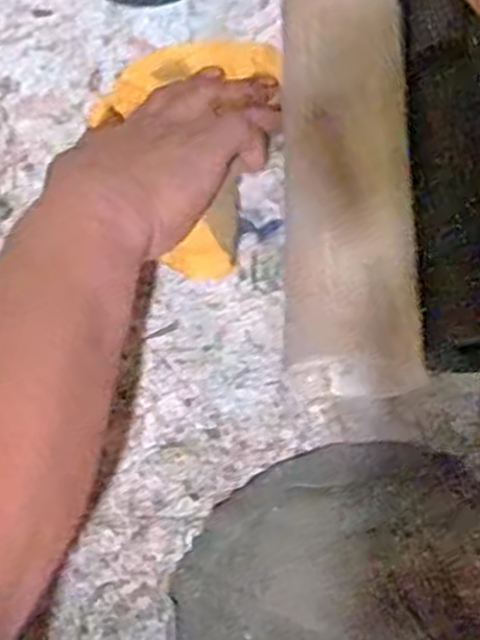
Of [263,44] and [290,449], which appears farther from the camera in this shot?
[263,44]

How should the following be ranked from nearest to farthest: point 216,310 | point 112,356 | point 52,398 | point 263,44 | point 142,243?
point 52,398, point 112,356, point 142,243, point 216,310, point 263,44

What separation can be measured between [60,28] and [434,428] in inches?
14.32

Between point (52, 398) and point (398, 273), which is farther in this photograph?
point (398, 273)

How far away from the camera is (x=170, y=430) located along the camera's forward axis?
0.45 m

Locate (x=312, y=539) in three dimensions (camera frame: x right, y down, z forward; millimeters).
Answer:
(36, 110, 396)

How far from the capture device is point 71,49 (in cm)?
56.8

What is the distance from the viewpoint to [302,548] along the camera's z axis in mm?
394

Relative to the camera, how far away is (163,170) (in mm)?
454

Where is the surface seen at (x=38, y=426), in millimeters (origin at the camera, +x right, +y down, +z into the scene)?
(-76, 41, 314)

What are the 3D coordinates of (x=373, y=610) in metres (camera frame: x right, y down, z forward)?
(0.064, 0.141, 0.375)

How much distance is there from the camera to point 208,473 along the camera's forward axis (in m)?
0.43

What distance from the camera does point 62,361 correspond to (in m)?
0.34

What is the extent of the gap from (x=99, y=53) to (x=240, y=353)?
233 mm

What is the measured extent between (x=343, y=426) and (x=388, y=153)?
147 millimetres

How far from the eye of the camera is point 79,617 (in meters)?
0.41

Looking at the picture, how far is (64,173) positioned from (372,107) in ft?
0.55

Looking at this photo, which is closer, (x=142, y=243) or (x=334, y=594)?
(x=334, y=594)

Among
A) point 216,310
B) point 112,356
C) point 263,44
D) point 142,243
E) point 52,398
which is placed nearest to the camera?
point 52,398

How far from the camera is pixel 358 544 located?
391mm

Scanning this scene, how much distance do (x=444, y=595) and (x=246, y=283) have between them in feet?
0.69

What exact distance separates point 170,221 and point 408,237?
0.13m

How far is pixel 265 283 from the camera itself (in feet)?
1.58
